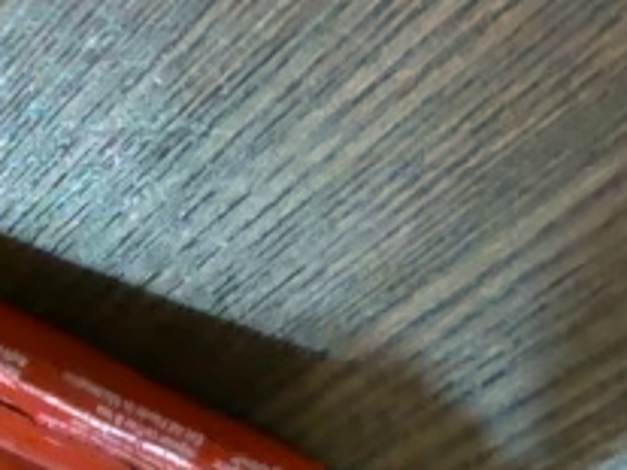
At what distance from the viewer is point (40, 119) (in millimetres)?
102

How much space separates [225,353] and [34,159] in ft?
0.09

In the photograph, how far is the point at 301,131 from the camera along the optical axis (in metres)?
0.10

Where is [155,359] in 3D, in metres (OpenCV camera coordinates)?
(-0.018, 0.014, 0.110)

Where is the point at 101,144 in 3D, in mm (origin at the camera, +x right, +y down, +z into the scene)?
(-22, -9, 101)

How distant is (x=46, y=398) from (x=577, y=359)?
0.05 meters

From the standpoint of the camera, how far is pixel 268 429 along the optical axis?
110mm

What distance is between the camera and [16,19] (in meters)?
0.10

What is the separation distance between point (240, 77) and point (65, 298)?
33mm

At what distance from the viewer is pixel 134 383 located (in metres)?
0.10

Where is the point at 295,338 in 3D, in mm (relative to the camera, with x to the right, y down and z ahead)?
(-2, 11, 104)

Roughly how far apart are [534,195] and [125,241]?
4.3 cm

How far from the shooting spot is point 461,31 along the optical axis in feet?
0.29

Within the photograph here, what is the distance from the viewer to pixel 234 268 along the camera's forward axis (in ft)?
0.34

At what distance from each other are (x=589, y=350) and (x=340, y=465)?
3.1cm

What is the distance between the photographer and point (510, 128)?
0.09 meters

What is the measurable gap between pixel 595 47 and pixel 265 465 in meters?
0.05

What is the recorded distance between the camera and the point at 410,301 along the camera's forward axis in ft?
0.33
